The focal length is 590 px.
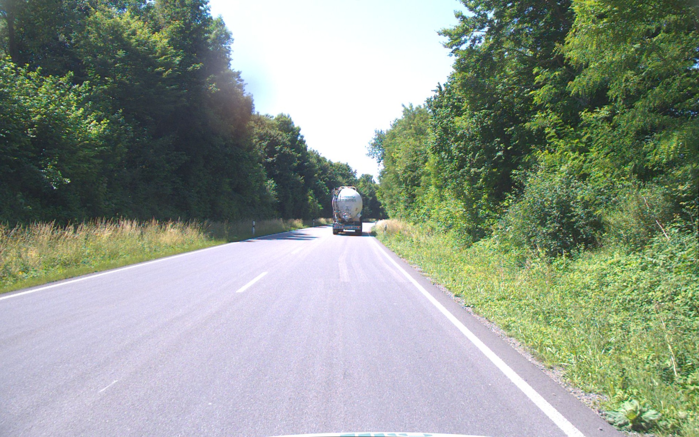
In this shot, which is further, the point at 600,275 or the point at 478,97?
the point at 478,97

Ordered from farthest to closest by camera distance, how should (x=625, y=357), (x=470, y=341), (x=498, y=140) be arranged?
1. (x=498, y=140)
2. (x=470, y=341)
3. (x=625, y=357)

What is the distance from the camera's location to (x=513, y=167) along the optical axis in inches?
994

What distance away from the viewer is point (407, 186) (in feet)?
207

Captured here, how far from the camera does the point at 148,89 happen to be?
3470 cm

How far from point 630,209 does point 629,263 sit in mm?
2336

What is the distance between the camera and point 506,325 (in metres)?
8.61

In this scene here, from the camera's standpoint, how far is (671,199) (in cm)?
1238

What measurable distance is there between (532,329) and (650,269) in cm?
461

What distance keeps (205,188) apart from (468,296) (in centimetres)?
3533

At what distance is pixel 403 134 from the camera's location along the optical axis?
67.7 meters

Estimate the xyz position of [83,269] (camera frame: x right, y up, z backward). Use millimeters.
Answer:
(-6756, -1292, -14639)

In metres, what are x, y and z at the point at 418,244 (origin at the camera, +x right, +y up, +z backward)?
(2.92, -1.30, -27.33)

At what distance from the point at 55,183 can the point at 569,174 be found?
703 inches

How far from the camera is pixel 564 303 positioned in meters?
10.7

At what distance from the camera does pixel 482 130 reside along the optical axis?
25.2 metres

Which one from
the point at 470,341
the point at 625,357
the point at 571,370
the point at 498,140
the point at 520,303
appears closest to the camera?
the point at 571,370

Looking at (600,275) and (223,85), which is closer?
(600,275)

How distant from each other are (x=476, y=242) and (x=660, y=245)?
13.9 metres

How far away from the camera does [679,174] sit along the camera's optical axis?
1199cm

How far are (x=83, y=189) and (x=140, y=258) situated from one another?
25.7ft

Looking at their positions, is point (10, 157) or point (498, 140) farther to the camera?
point (498, 140)

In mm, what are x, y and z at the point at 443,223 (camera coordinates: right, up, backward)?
(5679, -496, -37784)
